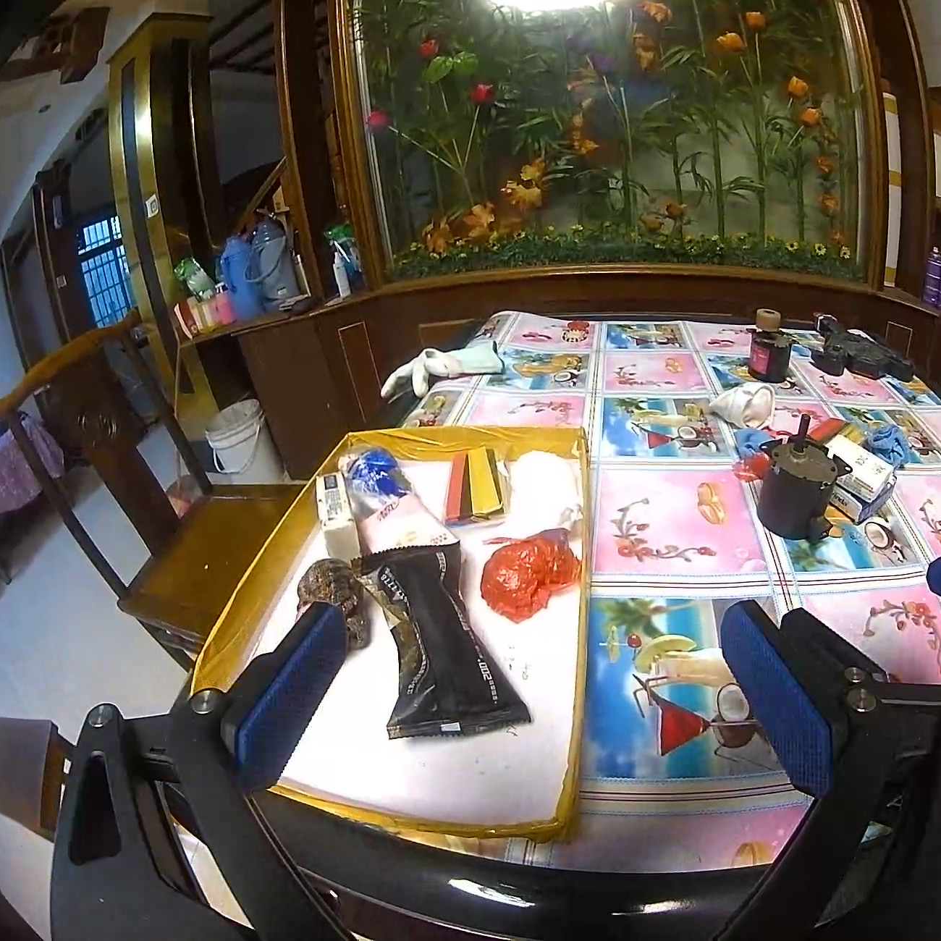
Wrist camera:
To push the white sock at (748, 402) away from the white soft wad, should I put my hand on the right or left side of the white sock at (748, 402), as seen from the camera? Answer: Left
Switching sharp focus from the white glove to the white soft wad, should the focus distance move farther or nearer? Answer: Nearer
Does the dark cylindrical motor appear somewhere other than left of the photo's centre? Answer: Yes
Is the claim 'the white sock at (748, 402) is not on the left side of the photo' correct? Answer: Yes
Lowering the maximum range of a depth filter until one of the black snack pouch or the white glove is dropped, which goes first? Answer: The white glove
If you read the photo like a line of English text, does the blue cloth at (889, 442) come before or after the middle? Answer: After
